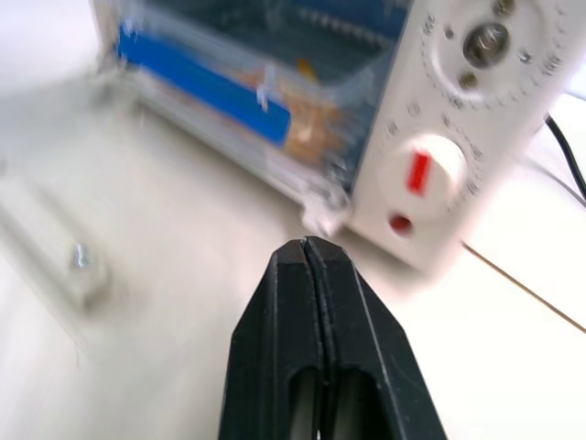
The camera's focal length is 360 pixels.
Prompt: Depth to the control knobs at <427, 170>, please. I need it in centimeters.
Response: 16.5 cm

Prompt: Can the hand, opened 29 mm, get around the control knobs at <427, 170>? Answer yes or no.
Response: no

